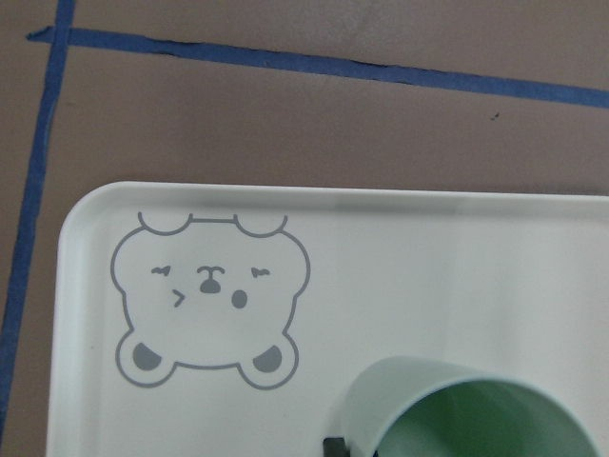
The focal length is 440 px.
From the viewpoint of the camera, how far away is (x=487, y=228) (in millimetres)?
235

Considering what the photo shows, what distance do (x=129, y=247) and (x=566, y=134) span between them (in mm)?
243

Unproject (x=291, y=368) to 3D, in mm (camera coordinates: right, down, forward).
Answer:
(-7, 73, 227)

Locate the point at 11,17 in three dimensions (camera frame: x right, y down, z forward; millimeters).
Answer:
(-160, -114, 238)

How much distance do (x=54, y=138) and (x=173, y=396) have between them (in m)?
0.15

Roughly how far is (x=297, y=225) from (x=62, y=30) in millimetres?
166

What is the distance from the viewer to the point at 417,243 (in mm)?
234

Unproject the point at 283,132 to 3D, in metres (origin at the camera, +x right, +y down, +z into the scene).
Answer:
(-0.012, -0.051, 0.238)

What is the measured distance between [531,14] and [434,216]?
0.422 ft

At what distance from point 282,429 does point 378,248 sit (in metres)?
0.10

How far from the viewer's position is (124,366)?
0.22 meters

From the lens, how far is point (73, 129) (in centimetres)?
23.5

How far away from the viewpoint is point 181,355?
0.742 feet

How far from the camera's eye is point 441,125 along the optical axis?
24.0 cm

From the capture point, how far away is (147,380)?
224 millimetres

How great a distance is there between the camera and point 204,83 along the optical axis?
0.24 meters

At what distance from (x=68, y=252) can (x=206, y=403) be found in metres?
0.10

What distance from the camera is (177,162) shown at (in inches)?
9.24
